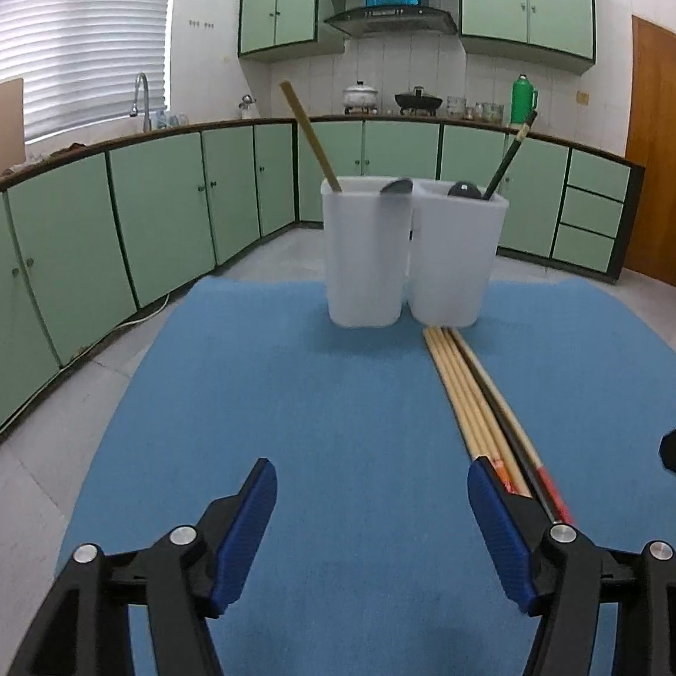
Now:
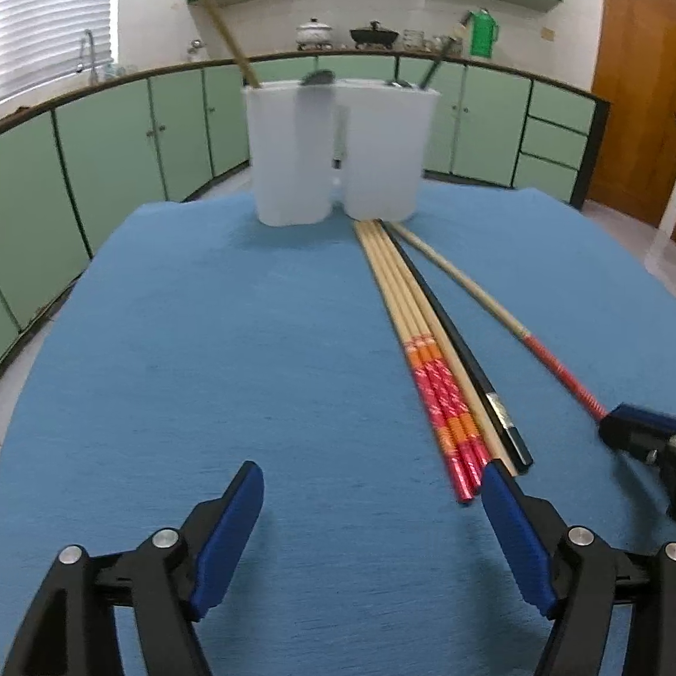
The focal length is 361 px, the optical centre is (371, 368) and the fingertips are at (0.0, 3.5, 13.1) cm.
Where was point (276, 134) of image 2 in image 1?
[353, 238]
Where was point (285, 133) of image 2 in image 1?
[365, 239]
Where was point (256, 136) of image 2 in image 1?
[332, 236]
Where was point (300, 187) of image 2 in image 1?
[373, 291]
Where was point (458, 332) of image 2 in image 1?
[524, 453]
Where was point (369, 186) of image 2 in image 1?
[438, 291]
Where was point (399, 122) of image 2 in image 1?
[471, 232]
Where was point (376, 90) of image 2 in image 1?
[452, 202]
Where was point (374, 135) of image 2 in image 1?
[447, 244]
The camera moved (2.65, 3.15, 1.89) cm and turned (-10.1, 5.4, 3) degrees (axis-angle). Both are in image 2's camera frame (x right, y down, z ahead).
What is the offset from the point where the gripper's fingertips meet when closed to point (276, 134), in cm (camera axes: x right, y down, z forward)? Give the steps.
Match in image 1: (353, 238)
Lens distortion: too large to triangulate
Depth ≈ 21.4 cm
Right of the camera ≈ -6.9 cm
Down from the camera ≈ -16.9 cm
From the fingertips = (right, down, depth) − fingertips = (-6.9, -16.9, 21.4) − (0.0, 3.5, 13.1) = (-6.9, -20.4, 8.3) cm
Is that point where the fingertips would close? no
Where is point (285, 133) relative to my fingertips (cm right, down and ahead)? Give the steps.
Match in image 1: (365, 239)
Lens distortion: too large to triangulate
Depth ≈ 21.5 cm
Right of the camera ≈ -6.2 cm
Down from the camera ≈ -16.9 cm
From the fingertips = (right, down, depth) − fingertips = (-6.2, -16.9, 21.5) − (0.0, 3.5, 13.1) = (-6.2, -20.4, 8.4) cm
Is that point where the fingertips would close? no
